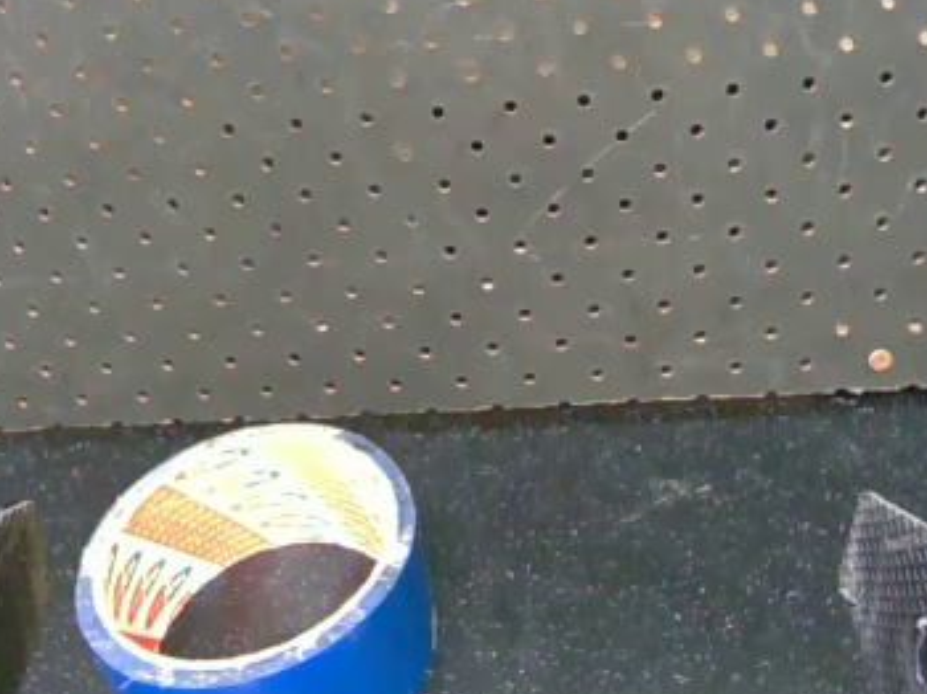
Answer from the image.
Input: 200 millimetres forward along the gripper axis — would that still leave it short of the blue tape roll near column 255, row 570? (Y/N)
Output: N
Input: The blue tape roll near column 255, row 570: how far above or below the gripper axis, as the wrist camera sees it in millimetres? A rough figure will do. Use a full sentence.
Output: On the wrist cam picture, the blue tape roll near column 255, row 570 is away from where the fingers aim, vertically, by 156 millimetres down.
Input: On which side, left or right, of the fingers is the blue tape roll near column 255, row 570? Use a full sentence.
Output: Compared with the jaws, the blue tape roll near column 255, row 570 is off to the left.
